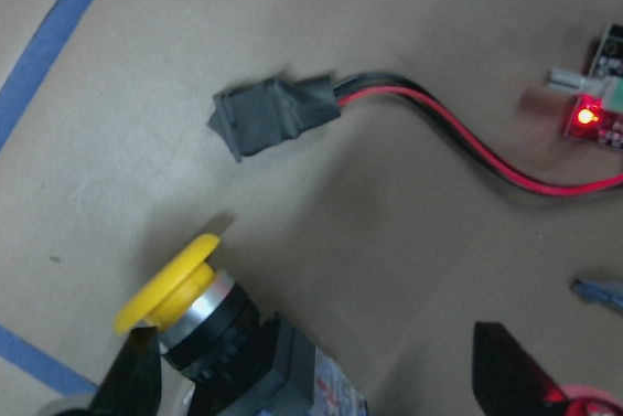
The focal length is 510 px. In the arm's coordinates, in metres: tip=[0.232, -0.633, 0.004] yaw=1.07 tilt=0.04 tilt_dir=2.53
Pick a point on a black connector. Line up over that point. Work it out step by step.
Black connector: at (276, 117)
Spot straight below the gripper: (312, 336)
Error right in the picture ≈ -0.011 m
Error up in the picture ≈ 0.069 m
Picture right, in the arm's axes = (cos(yaw), sin(yaw)) = (cos(1.07), sin(1.07)) = (0.480, 0.877)
Picture up, in the arm's axes = (-sin(yaw), cos(yaw)) = (-0.877, 0.480)
Move = error right × picture right + error up × picture up = -0.011 × (0.480, 0.877) + 0.069 × (-0.877, 0.480) = (-0.066, 0.023) m
New position = tip + move = (0.232, -0.633) + (-0.066, 0.023) = (0.166, -0.610) m
Distance to move = √((-0.066)² + 0.023²) = 0.070 m
Lined up before moving (within 0.02 m)? 0.070 ≥ 0.02, so no
